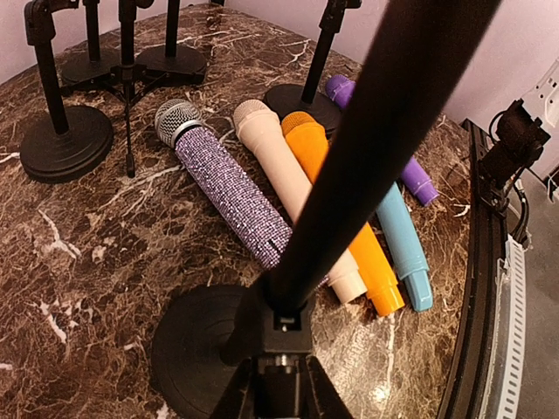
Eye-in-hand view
which way from the stand at (286, 99) are the jaws in the image, right or left?
(1) right (2) left
Answer: (2)
Left or right: which lateral move takes the gripper away from the microphone at (257, 124)?
(1) right (2) left
Answer: (1)
